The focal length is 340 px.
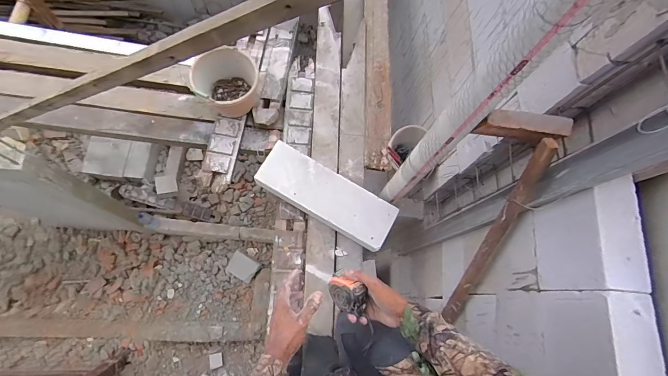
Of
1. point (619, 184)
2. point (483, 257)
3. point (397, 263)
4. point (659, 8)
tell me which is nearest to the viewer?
point (659, 8)

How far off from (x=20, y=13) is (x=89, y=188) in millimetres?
1067

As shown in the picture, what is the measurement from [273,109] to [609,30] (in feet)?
4.053

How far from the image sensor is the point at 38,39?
1744mm

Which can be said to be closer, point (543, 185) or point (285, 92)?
point (543, 185)

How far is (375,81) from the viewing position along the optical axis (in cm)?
176.1

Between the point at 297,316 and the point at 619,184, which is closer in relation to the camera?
the point at 297,316

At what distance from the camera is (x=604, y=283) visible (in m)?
0.703

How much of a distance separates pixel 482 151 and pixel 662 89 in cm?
61.1

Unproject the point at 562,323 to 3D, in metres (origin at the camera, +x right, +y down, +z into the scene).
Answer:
(0.533, 0.316, 0.793)

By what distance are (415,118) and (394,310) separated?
1616 millimetres

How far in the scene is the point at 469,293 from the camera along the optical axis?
119.6cm

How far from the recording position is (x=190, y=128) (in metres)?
1.611

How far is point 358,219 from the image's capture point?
1.434 m

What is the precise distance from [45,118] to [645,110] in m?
2.095

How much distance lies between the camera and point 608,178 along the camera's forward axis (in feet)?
2.194

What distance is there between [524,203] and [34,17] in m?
2.605

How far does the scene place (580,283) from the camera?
75.4 centimetres

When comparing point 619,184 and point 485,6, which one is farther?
point 485,6

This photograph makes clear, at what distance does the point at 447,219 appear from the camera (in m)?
1.411

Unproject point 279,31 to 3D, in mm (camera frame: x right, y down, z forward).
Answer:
(-277, -783, 1716)

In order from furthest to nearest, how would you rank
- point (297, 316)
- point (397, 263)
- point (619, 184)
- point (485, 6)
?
point (397, 263), point (485, 6), point (619, 184), point (297, 316)

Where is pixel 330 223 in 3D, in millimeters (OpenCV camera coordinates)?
(-16, 151, 1423)
